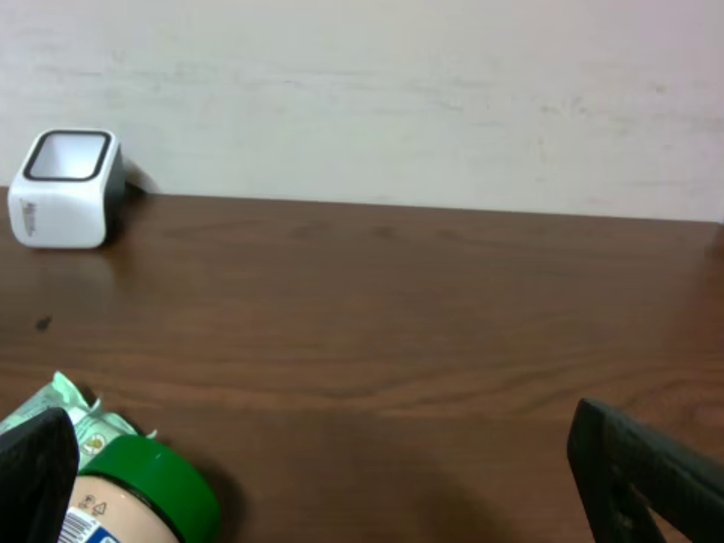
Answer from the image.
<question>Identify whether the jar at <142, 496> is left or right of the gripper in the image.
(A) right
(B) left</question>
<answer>B</answer>
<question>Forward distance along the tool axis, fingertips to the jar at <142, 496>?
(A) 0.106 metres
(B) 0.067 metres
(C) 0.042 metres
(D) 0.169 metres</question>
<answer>B</answer>
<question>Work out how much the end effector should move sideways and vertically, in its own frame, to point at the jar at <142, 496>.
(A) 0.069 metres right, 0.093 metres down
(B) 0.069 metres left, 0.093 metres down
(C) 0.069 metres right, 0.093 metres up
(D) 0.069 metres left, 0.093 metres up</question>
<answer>B</answer>
